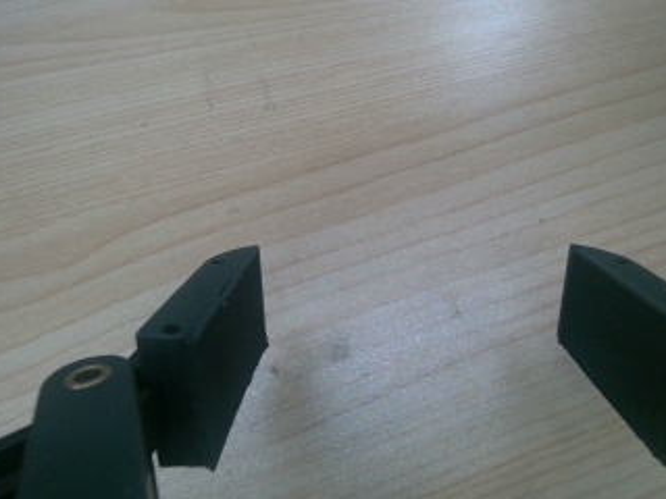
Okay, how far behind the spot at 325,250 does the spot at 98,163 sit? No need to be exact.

2 cm

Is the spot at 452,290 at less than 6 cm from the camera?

no

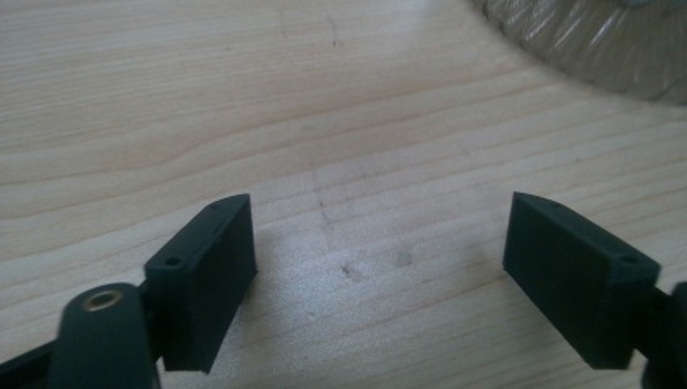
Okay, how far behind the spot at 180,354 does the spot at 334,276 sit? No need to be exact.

4 cm

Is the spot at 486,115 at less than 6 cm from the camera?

no

